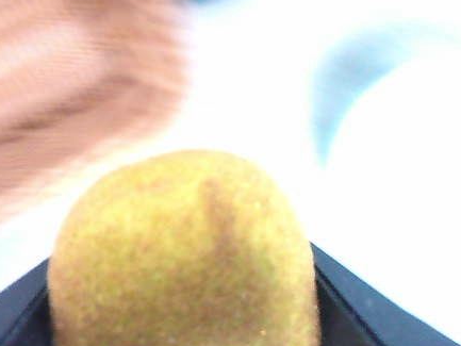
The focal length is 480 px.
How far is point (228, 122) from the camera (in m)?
0.287
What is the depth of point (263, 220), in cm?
8.8
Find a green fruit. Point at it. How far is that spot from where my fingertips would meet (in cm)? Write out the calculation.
Where the fingertips would meet: pixel (193, 253), depth ≈ 12.3 cm
Green fruit: pixel (182, 290), depth ≈ 8.2 cm
Ahead = object depth − fingertip depth = 8.2 − 12.3 = -4.1 cm
Right of the fingertips ≈ -0.2 cm
Down from the fingertips ≈ -0.4 cm
Total distance = √(ahead² + right² + down²) = √((-4.1)² + (-0.2)² + (-0.4)²) = 4.1 cm
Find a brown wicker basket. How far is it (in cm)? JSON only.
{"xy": [12, 53], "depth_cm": 26.1}
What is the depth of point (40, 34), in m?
0.261
